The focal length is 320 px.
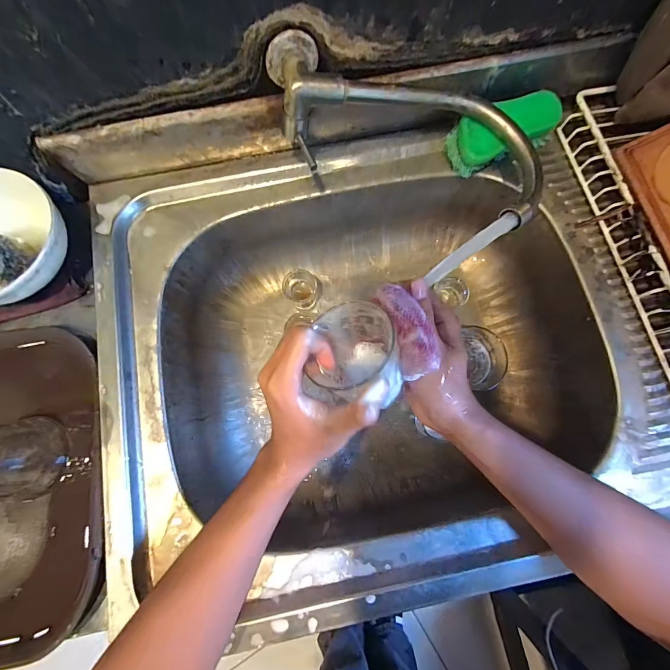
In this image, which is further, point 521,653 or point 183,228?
point 521,653

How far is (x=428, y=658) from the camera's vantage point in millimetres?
901

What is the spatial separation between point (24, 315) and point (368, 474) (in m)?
0.453

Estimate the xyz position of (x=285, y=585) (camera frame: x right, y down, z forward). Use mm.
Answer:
(-45, 227, 292)

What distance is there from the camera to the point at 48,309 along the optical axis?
36.2 centimetres

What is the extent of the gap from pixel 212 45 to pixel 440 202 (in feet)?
0.990

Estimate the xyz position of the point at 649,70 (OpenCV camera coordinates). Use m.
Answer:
(0.323, -0.272, 0.330)

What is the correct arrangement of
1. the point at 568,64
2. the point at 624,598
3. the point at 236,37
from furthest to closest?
1. the point at 568,64
2. the point at 236,37
3. the point at 624,598

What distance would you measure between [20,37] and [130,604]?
18.32 inches

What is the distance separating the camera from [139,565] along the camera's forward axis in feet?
0.961

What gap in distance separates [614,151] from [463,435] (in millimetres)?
351

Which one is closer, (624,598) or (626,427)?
(624,598)

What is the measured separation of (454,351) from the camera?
10.60 inches

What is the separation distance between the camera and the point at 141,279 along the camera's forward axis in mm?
361

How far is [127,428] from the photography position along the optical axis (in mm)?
316

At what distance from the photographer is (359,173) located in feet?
1.254

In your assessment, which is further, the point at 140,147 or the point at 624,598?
the point at 140,147

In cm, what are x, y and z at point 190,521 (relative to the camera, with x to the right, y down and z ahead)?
(-13.8, 17.8, 30.7)

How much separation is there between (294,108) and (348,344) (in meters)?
0.222

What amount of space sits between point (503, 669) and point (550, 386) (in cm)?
105.4

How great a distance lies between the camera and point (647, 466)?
0.307 metres

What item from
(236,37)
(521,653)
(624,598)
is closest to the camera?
(624,598)

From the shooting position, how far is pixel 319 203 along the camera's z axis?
0.393 m
